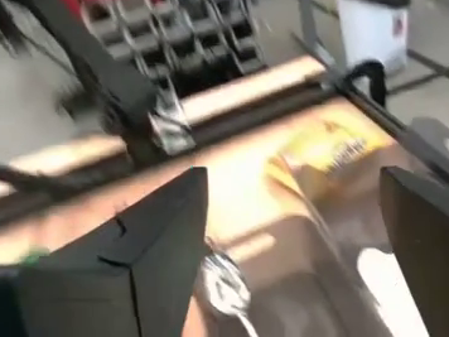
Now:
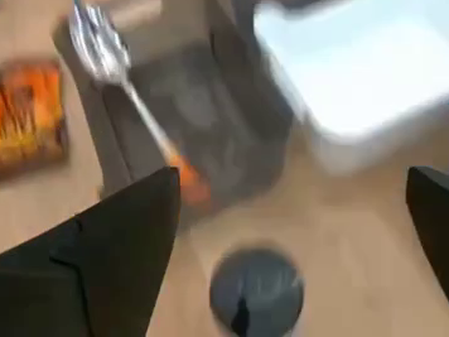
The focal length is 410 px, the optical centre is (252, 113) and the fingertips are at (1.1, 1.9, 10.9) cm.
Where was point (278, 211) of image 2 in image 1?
out of view
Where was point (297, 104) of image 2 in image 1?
out of view
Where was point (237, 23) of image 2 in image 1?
[340, 258]
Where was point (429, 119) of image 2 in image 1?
out of view
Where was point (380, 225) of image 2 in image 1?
out of view
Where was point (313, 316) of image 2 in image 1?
out of view
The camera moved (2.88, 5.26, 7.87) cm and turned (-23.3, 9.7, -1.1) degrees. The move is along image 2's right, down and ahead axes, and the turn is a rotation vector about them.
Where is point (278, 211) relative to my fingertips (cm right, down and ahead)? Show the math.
In image 1: out of view, so can't triangulate
Estimated depth ≈ 32.5 cm
Right of the camera = (x - centre x) × depth / focal length = (278 - 252) × 32.5 / 410 = 2.1 cm
Down from the camera = (y - centre y) × depth / focal length = (211 - 113) × 32.5 / 410 = 7.8 cm
From the fingertips = (right, down, depth) - fingertips = (2.1, 7.8, 32.5) - (1.1, 1.9, 10.9) = (1.0, 5.9, 21.6) cm
Is that point where the fingertips would close? no
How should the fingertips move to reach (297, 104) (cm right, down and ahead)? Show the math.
In image 1: out of view, so can't triangulate
Estimated depth ≈ 29.4 cm
Right of the camera = (x - centre x) × depth / focal length = (297 - 252) × 29.4 / 410 = 3.2 cm
Down from the camera = (y - centre y) × depth / focal length = (104 - 113) × 29.4 / 410 = -0.6 cm
From the fingertips = (right, down, depth) - fingertips = (3.2, -0.6, 29.4) - (1.1, 1.9, 10.9) = (2.1, -2.5, 18.5) cm
Is that point where the fingertips would close? no
